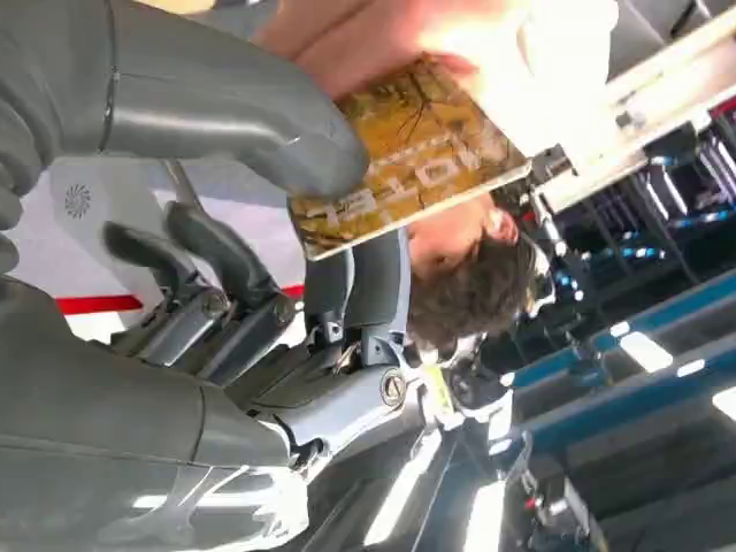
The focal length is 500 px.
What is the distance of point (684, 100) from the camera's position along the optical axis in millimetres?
2515

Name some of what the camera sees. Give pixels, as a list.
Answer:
- card (413,155)

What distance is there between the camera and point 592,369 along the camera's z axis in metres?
4.038

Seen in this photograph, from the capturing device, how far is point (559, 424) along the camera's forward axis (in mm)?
3960

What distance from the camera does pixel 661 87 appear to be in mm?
2558

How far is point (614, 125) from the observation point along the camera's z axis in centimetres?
268.7

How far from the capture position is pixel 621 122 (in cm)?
267.6
